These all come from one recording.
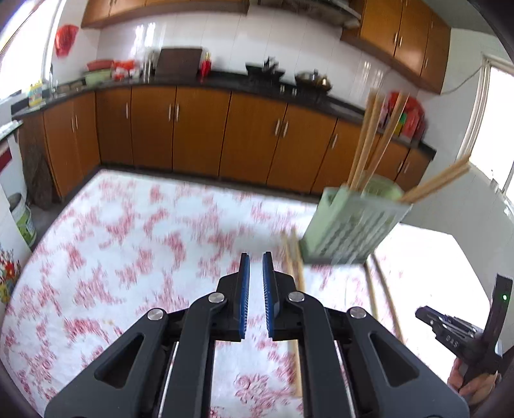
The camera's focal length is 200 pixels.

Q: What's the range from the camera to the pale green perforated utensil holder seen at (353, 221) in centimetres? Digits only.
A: 23.0
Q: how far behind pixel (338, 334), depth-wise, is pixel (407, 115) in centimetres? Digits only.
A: 126.2
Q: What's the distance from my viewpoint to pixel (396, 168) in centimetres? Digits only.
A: 141.3
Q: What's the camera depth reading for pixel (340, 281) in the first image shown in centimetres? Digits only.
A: 27.5
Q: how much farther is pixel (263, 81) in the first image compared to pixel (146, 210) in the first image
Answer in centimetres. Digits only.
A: 95.9
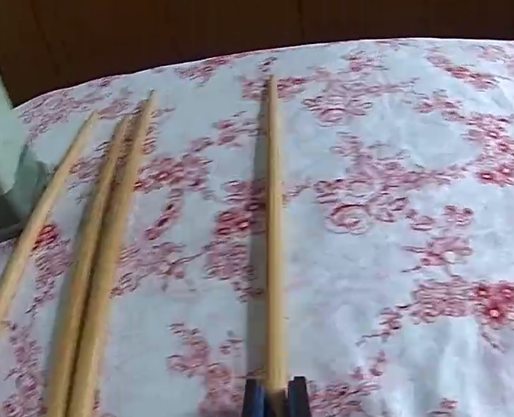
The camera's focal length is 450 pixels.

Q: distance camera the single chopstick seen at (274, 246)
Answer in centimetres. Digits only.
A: 16.5
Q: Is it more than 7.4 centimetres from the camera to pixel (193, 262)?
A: Yes
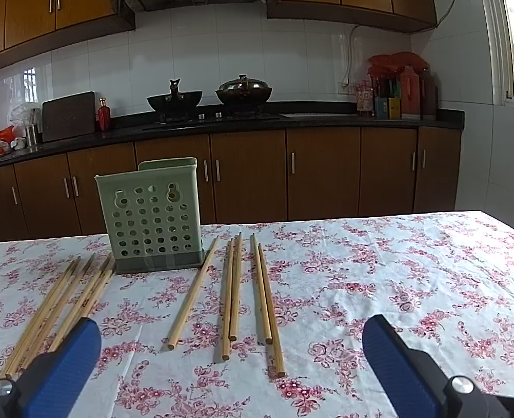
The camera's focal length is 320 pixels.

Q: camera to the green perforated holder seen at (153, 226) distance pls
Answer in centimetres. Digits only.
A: 39.3
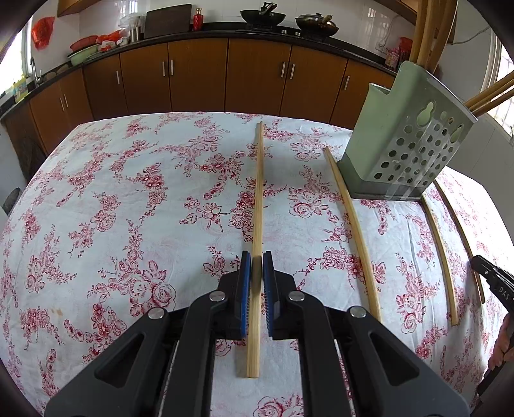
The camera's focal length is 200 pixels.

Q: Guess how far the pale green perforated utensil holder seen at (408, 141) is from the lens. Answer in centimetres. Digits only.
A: 12.7
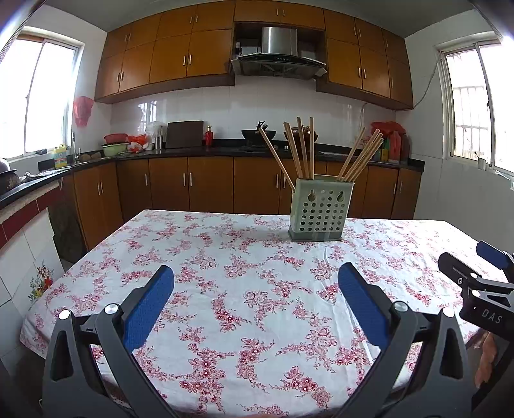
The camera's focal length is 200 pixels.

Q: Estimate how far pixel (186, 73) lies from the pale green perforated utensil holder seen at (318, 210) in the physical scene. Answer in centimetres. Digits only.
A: 176.9
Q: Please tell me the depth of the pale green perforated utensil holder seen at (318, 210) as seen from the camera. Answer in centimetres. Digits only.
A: 41.1
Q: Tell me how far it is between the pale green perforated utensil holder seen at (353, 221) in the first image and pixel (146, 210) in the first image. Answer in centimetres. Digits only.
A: 31.8
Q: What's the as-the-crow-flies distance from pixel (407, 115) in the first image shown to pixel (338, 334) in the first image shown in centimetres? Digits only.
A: 212.5
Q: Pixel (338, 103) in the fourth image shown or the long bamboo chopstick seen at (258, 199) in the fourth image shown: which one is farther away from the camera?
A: pixel (338, 103) in the fourth image shown
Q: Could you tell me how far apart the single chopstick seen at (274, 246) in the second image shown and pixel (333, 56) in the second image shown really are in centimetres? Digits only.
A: 17.8
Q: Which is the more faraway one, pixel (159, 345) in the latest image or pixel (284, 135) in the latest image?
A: pixel (284, 135) in the latest image
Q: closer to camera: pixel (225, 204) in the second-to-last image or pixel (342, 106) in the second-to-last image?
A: pixel (225, 204) in the second-to-last image
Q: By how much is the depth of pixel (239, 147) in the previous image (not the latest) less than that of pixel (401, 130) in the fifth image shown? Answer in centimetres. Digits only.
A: 145.7
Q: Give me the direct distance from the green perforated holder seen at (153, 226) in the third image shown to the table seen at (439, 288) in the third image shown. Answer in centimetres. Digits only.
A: 37.9
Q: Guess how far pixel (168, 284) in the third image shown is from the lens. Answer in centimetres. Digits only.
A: 37.8
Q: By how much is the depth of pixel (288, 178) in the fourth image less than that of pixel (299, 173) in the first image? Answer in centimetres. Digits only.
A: 130.3
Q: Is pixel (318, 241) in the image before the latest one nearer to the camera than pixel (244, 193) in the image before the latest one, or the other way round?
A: pixel (318, 241) in the image before the latest one
